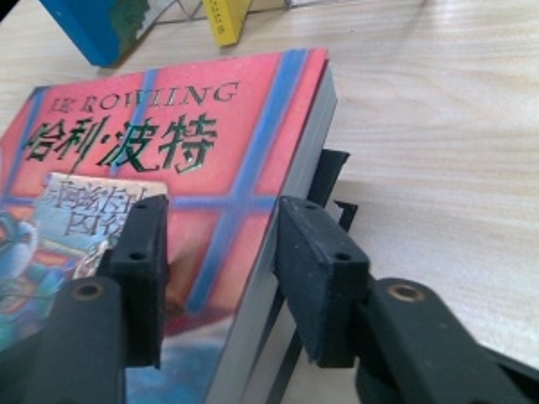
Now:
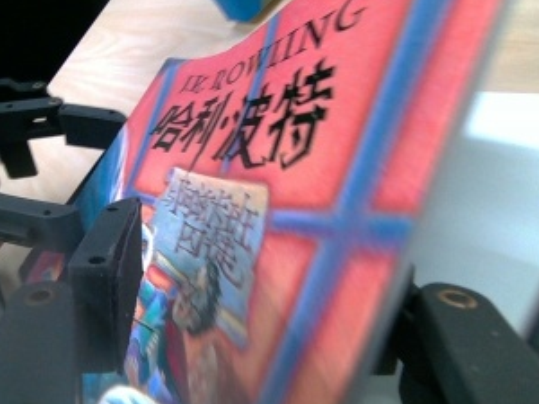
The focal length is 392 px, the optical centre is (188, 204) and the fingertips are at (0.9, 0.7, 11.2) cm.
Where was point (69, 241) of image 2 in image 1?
out of view
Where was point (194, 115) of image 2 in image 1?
[67, 131]
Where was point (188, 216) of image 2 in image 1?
[76, 208]
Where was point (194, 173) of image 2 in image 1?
[77, 175]
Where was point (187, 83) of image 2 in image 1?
[55, 104]
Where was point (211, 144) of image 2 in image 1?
[92, 154]
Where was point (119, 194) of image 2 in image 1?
out of view
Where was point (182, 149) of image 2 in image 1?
[58, 158]
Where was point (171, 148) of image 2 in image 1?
[45, 157]
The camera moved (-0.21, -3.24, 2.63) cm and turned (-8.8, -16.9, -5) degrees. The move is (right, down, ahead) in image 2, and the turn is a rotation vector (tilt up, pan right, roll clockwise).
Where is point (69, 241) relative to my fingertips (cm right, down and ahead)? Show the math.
In image 1: out of view, so can't triangulate
Depth: about 16.2 cm
Right of the camera = (x - centre x) * depth / focal length = (69 - 188) * 16.2 / 392 = -4.9 cm
Down from the camera = (y - centre y) * depth / focal length = (241 - 204) * 16.2 / 392 = 1.5 cm
Offset = (right, down, depth) - fingertips = (-4.9, 1.5, 16.2) - (0.9, 0.7, 11.2) = (-5.8, 0.8, 5.0) cm
Between the fingers? no
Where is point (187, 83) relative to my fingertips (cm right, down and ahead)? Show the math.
In image 1: (55, 104)
Lens distortion: small
With the camera's turn undone = (55, 104) rotated by (8.8, 16.9, 5) degrees = (184, 37)
Parallax in y = 37 - 83 = -46 px
Pixels from centre = 37 - 204 = -167 px
Depth = (focal length * move down - pixels from centre * move ahead) / parallax = (392 * (-3.24) - (-167) * 2.63) / (-46) = (-1270.08 - (-439.21)) / (-46) = -830.87 / (-46) = 18.1 cm
Right of the camera = (x - centre x) * depth / focal length = (187 - 188) * 18.1 / 392 = 0.0 cm
Down from the camera = (y - centre y) * depth / focal length = (83 - 204) * 18.1 / 392 = -5.6 cm
Offset = (right, down, depth) - fingertips = (0.0, -5.6, 18.1) - (0.9, 0.7, 11.2) = (-0.9, -6.3, 6.9) cm
Between the fingers? no
